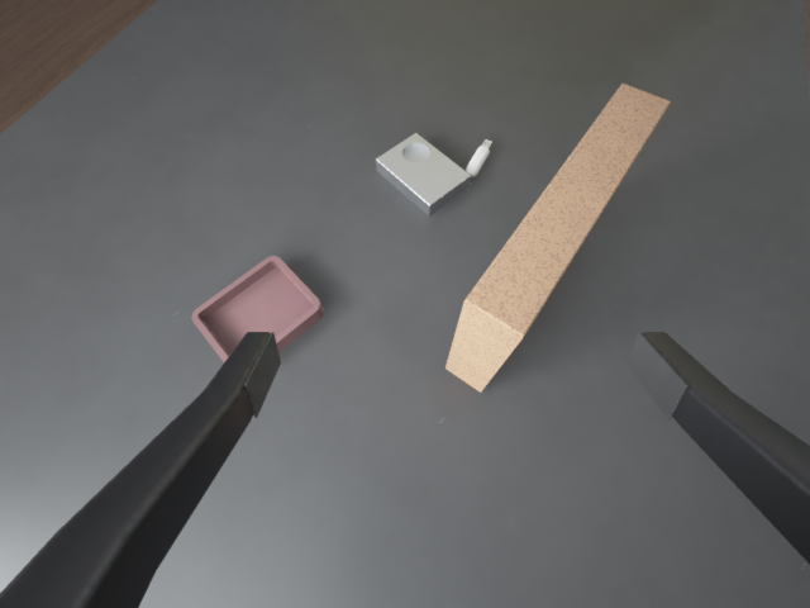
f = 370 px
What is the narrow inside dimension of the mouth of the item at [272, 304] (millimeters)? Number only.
62
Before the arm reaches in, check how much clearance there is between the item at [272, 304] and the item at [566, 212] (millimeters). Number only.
115
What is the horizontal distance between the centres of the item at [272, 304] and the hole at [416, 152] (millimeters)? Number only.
222
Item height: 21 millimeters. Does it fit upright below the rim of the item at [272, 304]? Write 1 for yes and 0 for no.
0
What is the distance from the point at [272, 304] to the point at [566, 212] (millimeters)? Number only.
243
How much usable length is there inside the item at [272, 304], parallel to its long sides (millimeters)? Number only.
78
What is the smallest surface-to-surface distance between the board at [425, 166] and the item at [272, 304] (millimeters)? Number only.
137
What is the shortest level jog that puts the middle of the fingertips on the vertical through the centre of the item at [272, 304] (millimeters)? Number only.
170
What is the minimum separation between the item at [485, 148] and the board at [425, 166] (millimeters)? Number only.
5
